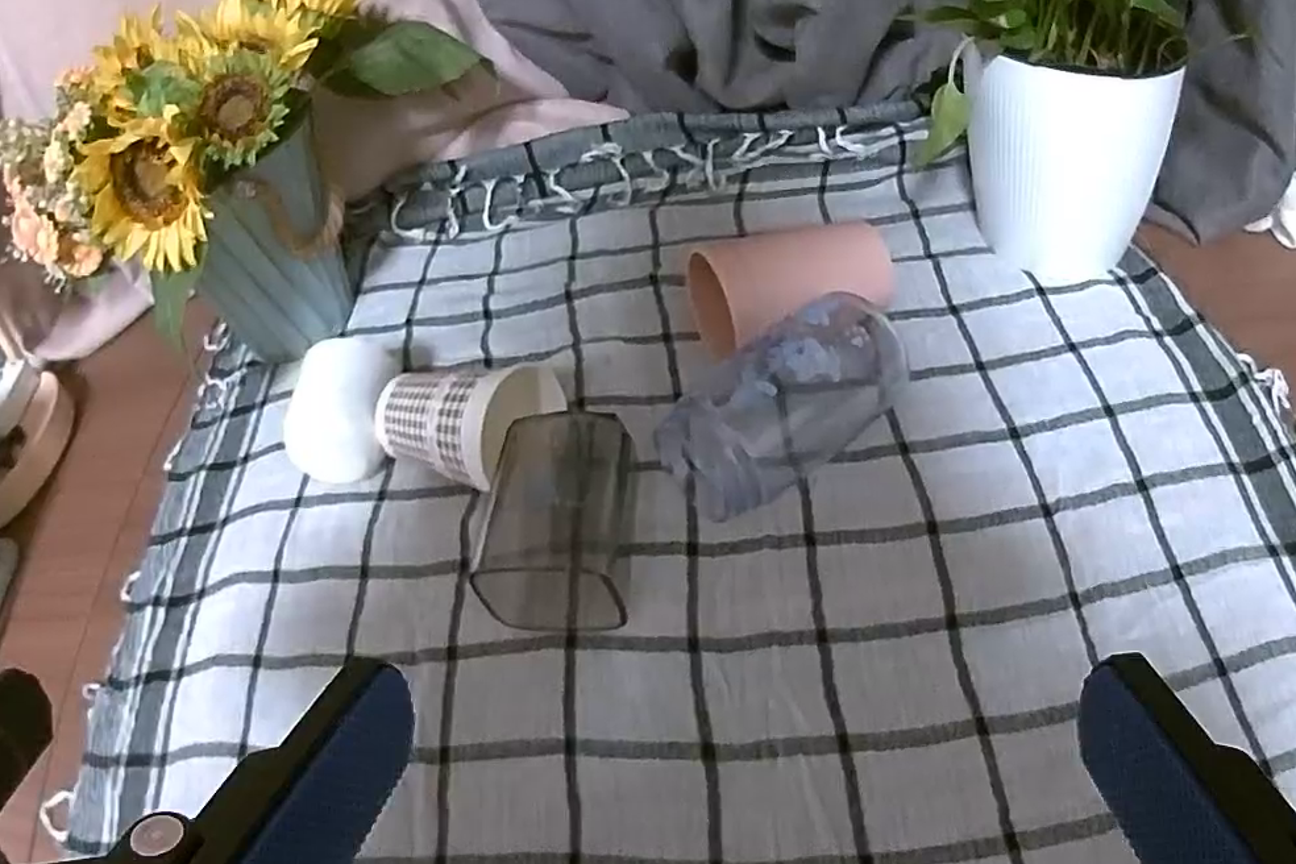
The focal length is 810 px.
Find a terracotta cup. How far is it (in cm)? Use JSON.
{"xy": [743, 287], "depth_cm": 41.9}
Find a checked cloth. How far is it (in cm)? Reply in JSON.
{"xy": [786, 839], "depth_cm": 28.8}
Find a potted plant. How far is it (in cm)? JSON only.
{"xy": [1072, 103], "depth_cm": 39.0}
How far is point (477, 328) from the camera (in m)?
0.525
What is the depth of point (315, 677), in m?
0.355
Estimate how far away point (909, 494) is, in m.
0.396
